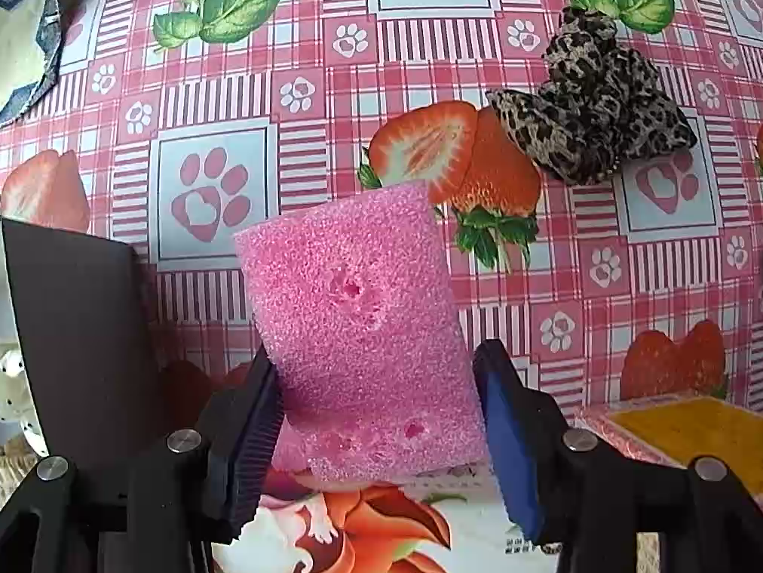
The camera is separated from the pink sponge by 11.2 cm.
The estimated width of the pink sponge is 4.7 cm.
